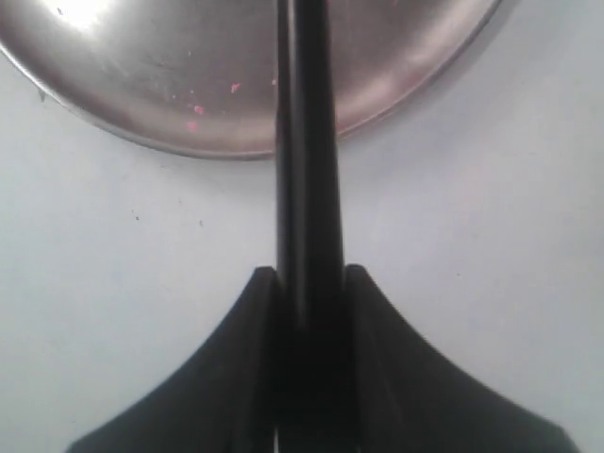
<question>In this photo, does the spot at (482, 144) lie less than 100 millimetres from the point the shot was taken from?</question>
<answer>Nope.</answer>
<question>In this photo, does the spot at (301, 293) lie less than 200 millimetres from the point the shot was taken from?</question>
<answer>Yep.</answer>
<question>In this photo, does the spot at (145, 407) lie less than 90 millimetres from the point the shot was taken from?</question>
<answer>Yep.</answer>
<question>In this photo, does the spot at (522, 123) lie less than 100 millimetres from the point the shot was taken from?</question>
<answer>Nope.</answer>
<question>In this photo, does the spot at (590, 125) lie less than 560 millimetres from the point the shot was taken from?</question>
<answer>Yep.</answer>
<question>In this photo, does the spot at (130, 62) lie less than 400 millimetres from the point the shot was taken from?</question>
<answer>Yep.</answer>
